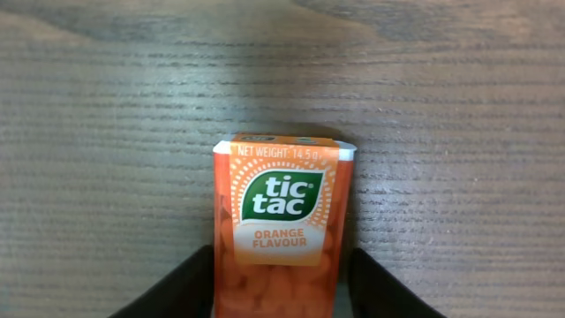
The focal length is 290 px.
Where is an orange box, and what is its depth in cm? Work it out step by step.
Position in the image: (281, 173)
Endpoints: (214, 226), (342, 226)
Size in the image = 342 - 214 = 128 px
Physical size ~ 3.5 cm
Distance from the camera = focal length * physical size / size in the image = 290 * 3.5 / 128 = 7.9 cm
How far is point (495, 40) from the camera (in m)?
0.08
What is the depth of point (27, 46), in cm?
8.3
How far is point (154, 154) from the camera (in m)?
0.09
